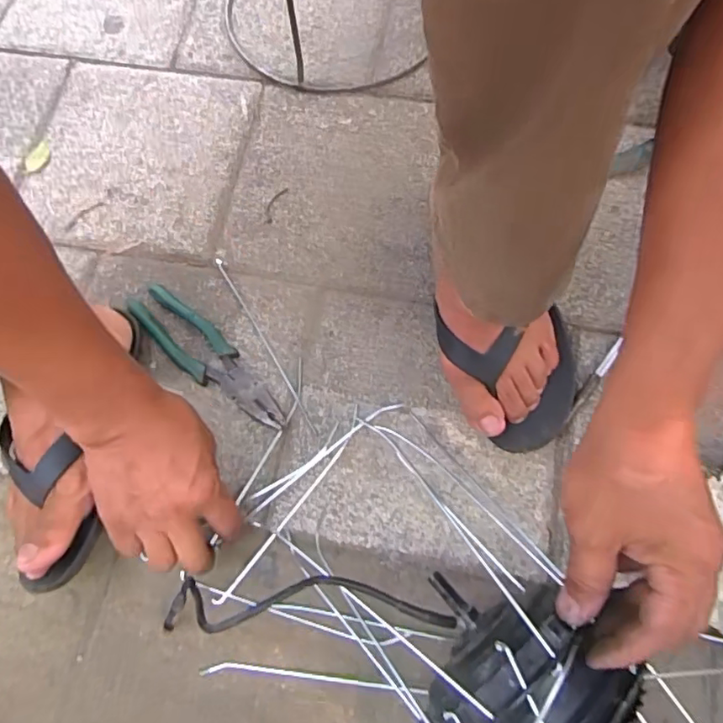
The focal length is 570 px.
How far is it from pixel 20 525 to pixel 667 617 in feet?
1.54

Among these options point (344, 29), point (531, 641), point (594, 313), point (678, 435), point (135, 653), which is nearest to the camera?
point (678, 435)

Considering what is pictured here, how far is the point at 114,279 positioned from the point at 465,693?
50.7 centimetres

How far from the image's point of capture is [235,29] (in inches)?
28.16

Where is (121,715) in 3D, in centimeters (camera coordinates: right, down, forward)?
(-19.6, 28.9, 47.0)

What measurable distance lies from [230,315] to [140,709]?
357 millimetres

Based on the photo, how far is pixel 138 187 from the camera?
651 millimetres

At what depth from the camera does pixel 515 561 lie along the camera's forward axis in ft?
1.62

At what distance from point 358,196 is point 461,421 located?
0.27m

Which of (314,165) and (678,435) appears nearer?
(678,435)

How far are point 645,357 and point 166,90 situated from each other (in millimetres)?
631

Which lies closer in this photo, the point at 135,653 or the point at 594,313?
the point at 135,653

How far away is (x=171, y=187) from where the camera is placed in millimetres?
648

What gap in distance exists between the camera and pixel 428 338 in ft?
1.86

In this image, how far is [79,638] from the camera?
493mm

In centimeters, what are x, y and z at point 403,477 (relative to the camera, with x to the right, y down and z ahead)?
(3.8, 10.5, 52.2)

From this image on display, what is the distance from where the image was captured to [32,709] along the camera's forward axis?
47.3 cm

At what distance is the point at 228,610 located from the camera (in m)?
0.49

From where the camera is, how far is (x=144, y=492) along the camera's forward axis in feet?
1.37

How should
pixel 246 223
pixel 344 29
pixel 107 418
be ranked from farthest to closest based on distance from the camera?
pixel 344 29 → pixel 246 223 → pixel 107 418

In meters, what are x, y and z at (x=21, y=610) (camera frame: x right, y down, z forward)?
(-0.296, 0.217, 0.499)

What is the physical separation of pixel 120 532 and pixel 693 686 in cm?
46.3

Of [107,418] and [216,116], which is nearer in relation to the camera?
[107,418]
